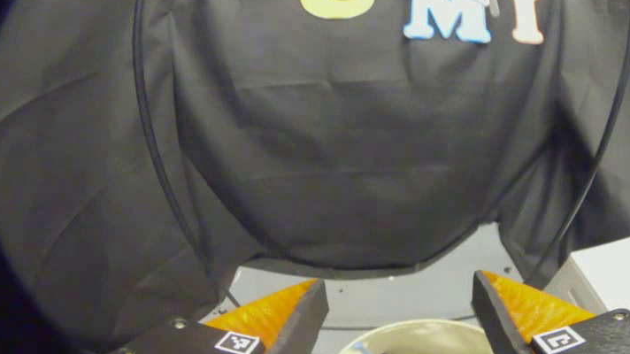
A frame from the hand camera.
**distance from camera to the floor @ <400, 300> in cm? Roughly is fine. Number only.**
98

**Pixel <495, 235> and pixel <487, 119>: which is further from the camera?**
pixel <495, 235>

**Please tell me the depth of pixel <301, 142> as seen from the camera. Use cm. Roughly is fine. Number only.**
100

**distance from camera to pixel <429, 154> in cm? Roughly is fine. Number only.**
100

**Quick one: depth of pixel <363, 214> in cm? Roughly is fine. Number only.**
110

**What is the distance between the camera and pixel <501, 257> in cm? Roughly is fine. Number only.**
107

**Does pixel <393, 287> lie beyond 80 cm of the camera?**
Yes.

